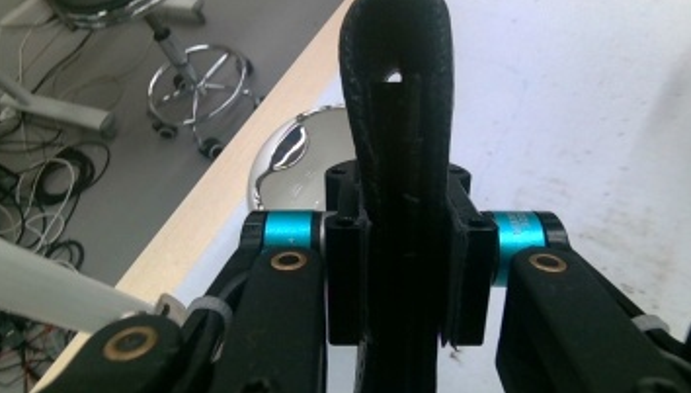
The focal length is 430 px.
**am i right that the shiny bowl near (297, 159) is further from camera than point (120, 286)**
no

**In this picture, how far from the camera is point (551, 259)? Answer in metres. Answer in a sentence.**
In this image, the depth of point (551, 259) is roughly 0.076 metres.

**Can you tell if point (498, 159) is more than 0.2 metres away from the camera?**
yes

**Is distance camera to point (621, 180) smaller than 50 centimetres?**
yes

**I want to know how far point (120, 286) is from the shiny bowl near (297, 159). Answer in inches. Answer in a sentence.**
The shiny bowl near (297, 159) lies at a distance from point (120, 286) of about 10.0 inches.

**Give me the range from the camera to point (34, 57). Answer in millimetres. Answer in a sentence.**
Looking through the camera, point (34, 57) is about 1731 millimetres away.

